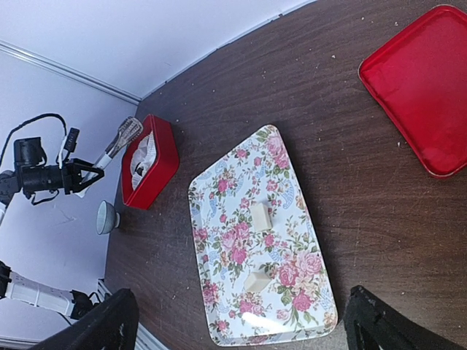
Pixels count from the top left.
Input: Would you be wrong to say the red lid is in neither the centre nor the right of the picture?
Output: Yes
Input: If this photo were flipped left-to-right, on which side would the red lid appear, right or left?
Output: Left
